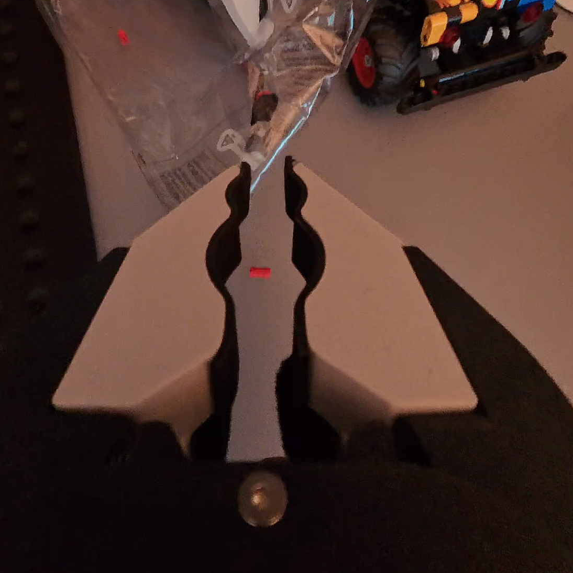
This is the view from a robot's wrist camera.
Prompt: Give the depth of the point at (217,392) relative to the camera. (Unit: m)
Response: Roughly 0.077 m

Prompt: which of the point at (294,180) and the point at (345,290) does the camera see from farther away
Response: The point at (294,180)

Prompt: Is the point at (335,55) more than 0.39 m from where the picture was taken?
Response: No

Prompt: Need depth of the point at (403,431) from the camera. (Unit: m)
Response: Roughly 0.068 m

Prompt: How far does the point at (335,55) sit from the point at (403,431) in m?
Response: Roughly 0.153 m

Prompt: Is the point at (336,44) less than 0.4 m out from the lens?
Response: Yes

Prompt: Work out how far the point at (147,389) is from the camera's viewpoint. (Unit: m)
Response: Roughly 0.068 m

